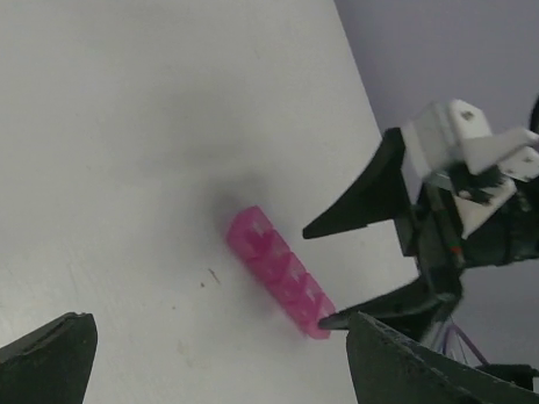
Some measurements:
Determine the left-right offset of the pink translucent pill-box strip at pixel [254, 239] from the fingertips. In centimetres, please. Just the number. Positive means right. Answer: 3
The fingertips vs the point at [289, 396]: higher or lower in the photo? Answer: higher
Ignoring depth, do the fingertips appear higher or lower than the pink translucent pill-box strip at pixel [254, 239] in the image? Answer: lower
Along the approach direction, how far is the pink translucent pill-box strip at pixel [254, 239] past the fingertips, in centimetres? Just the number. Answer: 17
